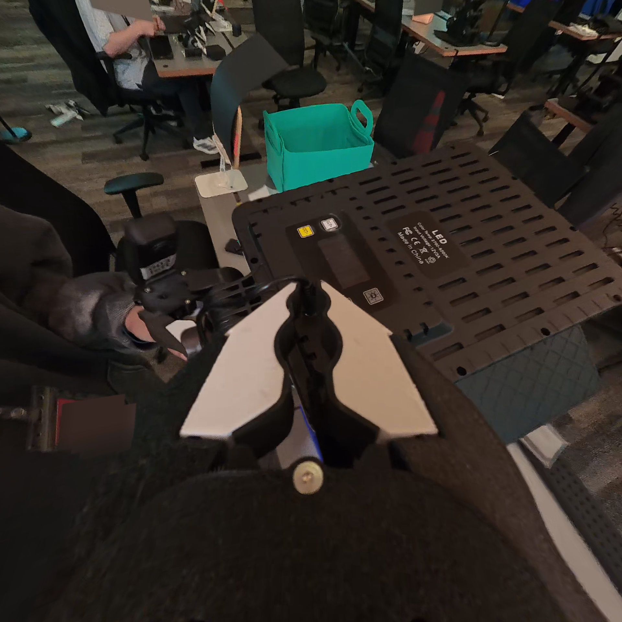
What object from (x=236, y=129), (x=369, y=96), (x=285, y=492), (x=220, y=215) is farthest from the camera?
(x=369, y=96)

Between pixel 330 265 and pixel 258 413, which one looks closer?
pixel 258 413

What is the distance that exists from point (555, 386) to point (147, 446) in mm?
278

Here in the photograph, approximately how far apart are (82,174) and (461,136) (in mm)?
3874

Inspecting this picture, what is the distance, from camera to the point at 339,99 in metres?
3.253

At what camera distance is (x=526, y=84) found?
12.730 ft

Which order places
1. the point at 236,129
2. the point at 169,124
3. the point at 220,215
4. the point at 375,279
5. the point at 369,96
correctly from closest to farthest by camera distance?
the point at 375,279 → the point at 236,129 → the point at 220,215 → the point at 169,124 → the point at 369,96

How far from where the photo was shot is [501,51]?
2486mm

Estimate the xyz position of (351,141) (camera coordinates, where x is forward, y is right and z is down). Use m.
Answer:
(1.225, 0.192, -0.796)

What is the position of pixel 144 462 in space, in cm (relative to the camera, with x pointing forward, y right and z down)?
(5.8, -3.7, 3.4)

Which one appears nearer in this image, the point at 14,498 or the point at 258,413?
the point at 258,413

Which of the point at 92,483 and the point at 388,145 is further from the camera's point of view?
the point at 388,145

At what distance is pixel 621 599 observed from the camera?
0.633 meters

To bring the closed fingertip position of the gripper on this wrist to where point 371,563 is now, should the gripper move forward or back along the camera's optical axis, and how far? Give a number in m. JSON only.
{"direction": "back", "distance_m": 0.111}

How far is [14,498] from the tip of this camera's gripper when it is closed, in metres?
0.296

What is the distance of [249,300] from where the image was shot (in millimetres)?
175

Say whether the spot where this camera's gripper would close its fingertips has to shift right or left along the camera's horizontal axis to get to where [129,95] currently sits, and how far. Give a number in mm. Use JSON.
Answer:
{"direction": "left", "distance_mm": 1427}

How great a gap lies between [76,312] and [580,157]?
87.86 inches

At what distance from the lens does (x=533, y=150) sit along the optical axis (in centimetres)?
109.3

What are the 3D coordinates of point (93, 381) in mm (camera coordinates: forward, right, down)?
(323, -270, 87)

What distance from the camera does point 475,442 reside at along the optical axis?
0.061m

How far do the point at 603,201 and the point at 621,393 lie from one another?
118.5cm

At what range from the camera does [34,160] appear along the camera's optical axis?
2273mm

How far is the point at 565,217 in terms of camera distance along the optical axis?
154.3 centimetres

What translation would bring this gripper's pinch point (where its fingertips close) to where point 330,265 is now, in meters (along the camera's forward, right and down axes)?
(0.029, 0.014, -0.017)

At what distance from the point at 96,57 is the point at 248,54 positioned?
5.988 ft

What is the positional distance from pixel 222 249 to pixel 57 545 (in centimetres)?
97.4
